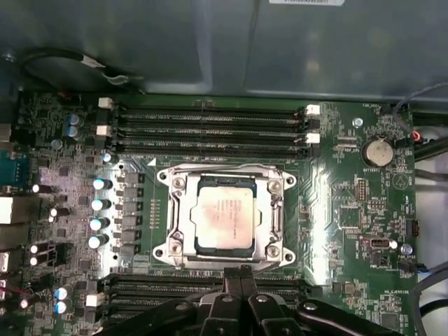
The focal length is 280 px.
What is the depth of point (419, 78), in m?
0.176
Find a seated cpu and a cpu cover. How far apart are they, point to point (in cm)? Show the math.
Seated cpu: at (222, 213), depth ≈ 19.6 cm
Cpu cover: at (270, 210), depth ≈ 19.8 cm
Gap in the image plane ≈ 3.4 cm
Depth gap = 19.8 - 19.6 = 0.2 cm
Total distance = sqrt(gap in the image plane^2 + depth gap^2) = sqrt(3.4^2 + 0.2^2) = 3.4 cm
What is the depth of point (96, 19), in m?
0.132
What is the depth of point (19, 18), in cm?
13.0
